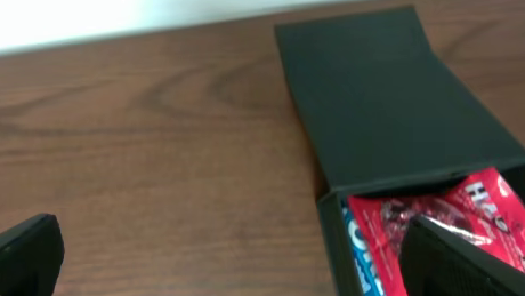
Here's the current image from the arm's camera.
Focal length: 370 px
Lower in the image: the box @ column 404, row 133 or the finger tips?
the finger tips
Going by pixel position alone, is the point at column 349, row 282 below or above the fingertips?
below
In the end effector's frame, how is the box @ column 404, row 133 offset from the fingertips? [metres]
0.187 m right, then 0.128 m down, then 0.268 m forward
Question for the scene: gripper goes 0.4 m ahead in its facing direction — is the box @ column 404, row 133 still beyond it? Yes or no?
no
